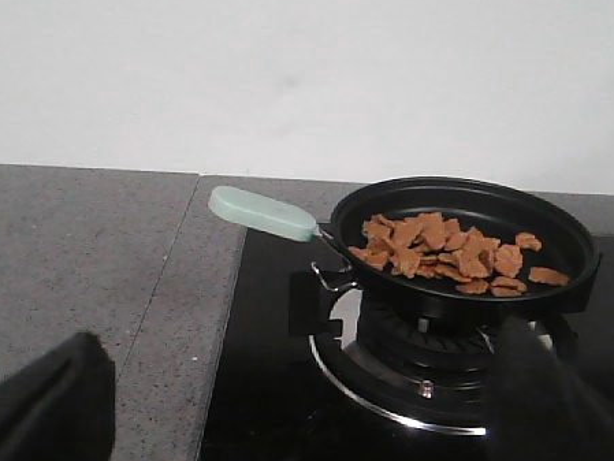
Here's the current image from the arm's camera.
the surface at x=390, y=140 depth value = 684 mm
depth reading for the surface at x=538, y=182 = 704 mm
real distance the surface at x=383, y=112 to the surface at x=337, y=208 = 250 mm
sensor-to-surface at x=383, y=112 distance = 670 mm
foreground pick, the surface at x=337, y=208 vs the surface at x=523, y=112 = The surface at x=337, y=208
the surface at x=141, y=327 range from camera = 472 mm
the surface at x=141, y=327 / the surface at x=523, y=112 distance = 425 mm
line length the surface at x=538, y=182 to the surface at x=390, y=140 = 164 mm
